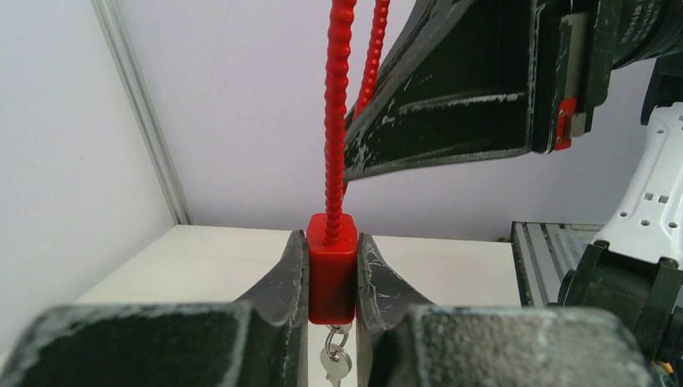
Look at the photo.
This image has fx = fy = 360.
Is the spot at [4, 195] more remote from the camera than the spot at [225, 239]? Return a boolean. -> False
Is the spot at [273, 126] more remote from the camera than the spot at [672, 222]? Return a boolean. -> True
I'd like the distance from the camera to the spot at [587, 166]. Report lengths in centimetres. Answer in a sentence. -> Along the camera's viewing axis, the spot at [587, 166] is 57.7 cm out.
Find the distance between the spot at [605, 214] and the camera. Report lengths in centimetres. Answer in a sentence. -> The estimated depth of the spot at [605, 214] from the camera is 60.2 cm.
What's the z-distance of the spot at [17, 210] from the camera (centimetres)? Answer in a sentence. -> From the viewpoint of this photo, the spot at [17, 210] is 54.9 cm away.
